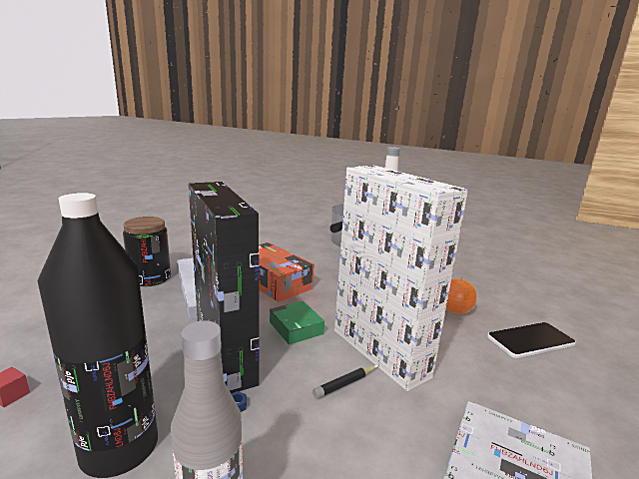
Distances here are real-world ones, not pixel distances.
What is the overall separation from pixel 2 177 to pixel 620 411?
2.204 metres

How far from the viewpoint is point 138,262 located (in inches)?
32.70

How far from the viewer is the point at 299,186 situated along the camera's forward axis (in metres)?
1.840

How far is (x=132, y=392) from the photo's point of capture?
424mm

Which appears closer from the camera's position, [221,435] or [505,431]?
[221,435]

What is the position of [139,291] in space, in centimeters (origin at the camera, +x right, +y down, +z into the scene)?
(-19.1, 5.5, 41.7)

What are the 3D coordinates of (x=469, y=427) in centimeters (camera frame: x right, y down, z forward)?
(19.4, 24.2, 50.7)

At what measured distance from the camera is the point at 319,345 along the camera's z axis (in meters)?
0.689

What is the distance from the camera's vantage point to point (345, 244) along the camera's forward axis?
0.661 m

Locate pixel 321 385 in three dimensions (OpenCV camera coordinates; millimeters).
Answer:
(4, 213, 575)

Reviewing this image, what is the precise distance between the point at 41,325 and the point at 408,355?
2.098 ft

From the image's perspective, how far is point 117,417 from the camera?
0.419 m

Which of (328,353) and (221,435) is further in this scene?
(328,353)

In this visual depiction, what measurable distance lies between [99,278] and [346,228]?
382 millimetres

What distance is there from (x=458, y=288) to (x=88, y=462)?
0.655 meters

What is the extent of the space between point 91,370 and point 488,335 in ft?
2.111

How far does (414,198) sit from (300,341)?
0.336 meters

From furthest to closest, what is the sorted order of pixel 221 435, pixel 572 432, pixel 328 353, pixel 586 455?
pixel 328 353, pixel 572 432, pixel 586 455, pixel 221 435

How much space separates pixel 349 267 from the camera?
0.662 meters

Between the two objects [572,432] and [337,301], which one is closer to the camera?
[572,432]

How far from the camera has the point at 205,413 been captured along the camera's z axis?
0.321 m

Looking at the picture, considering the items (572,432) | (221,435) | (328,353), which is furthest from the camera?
(328,353)

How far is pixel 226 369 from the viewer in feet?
1.810
